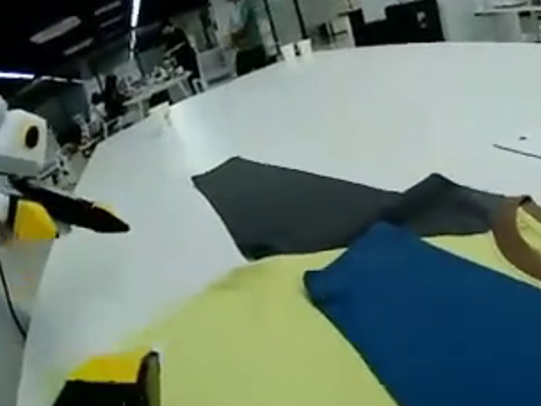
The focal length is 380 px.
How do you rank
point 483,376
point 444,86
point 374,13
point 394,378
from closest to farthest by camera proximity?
point 483,376 → point 394,378 → point 444,86 → point 374,13

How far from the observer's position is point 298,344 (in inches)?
8.99

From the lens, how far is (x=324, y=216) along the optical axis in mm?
358

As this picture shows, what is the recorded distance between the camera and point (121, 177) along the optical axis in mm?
792

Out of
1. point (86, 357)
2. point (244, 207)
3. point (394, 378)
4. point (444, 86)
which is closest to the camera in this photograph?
point (394, 378)

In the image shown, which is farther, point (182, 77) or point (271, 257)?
point (182, 77)

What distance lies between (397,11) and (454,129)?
8.098 feet

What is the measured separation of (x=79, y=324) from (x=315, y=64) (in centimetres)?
123.9

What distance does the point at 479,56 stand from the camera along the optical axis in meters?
0.766

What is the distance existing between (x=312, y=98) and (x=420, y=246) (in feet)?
2.069

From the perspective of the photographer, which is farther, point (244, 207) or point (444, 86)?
point (444, 86)

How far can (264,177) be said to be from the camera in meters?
0.502

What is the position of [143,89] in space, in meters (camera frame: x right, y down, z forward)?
(-1.955, -1.600, 5.180)

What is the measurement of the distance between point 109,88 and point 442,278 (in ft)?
19.612

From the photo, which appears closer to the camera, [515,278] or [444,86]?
[515,278]

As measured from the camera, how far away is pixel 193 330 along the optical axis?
0.910 ft

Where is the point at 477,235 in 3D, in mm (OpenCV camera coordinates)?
(152, 26, 247)

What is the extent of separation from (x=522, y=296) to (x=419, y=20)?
8.698 ft

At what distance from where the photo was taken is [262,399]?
200 mm

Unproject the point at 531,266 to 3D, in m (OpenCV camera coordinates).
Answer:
(0.165, 0.044, 0.197)

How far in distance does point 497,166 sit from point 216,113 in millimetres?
867

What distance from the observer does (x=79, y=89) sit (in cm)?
545.7

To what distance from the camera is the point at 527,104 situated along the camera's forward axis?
427 millimetres
